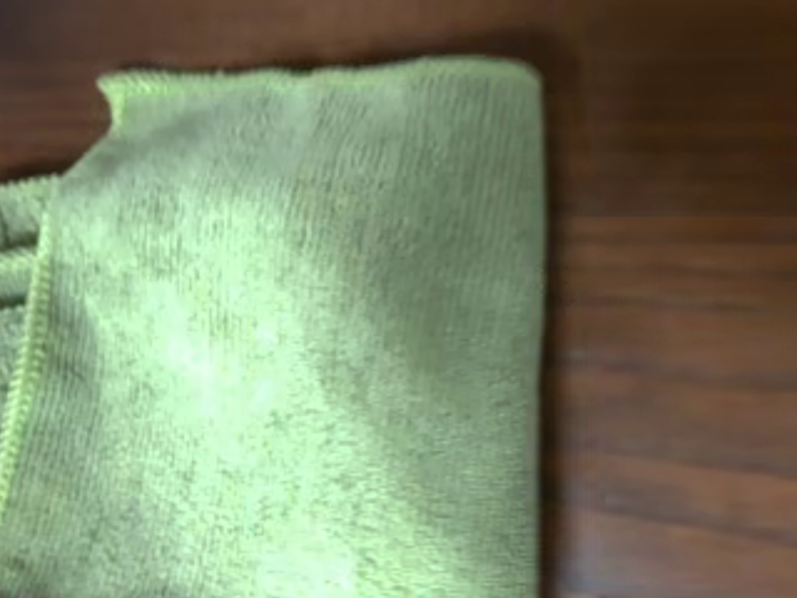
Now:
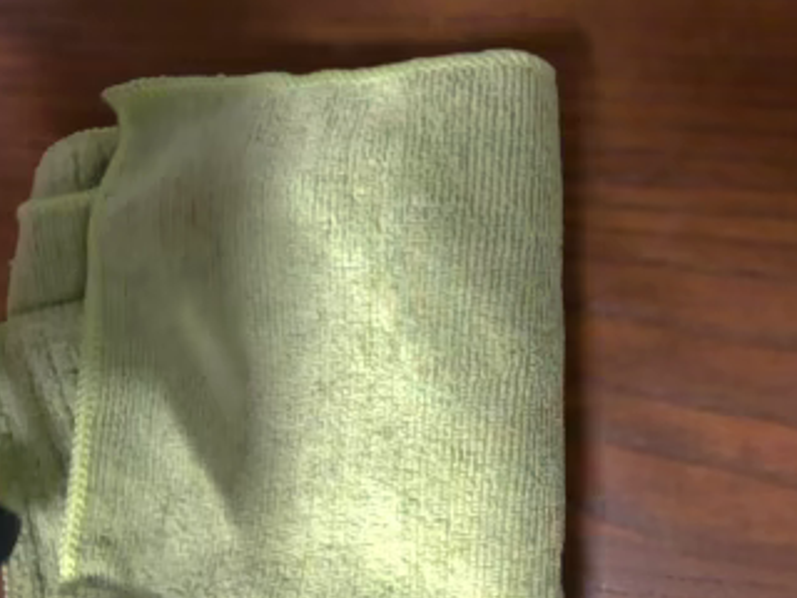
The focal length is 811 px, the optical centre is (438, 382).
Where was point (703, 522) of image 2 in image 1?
[693, 587]
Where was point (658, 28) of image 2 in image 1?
[607, 38]
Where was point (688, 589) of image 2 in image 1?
out of view
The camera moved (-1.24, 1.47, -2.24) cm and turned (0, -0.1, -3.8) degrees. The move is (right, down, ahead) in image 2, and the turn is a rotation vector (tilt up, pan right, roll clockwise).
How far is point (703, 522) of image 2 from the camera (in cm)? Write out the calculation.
In image 1: (693, 587)
Lens distortion: small
With the camera's turn undone = (693, 587) rotated by (0, 0.1, 3.8) degrees = (680, 604)
Parallax in y = 604 - 522 = 82 px
Pixels from centre = 604 - 382 = 222 px
Depth = (focal length * move down - pixels from centre * move ahead) / parallax = (811 * 1.47 - 222 * (-2.24)) / 82 = (1192.17 - (-497.28)) / 82 = 1689.45 / 82 = 20.6 cm
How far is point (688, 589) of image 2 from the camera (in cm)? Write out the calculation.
In image 1: out of view, so can't triangulate
Estimated depth ≈ 20.7 cm
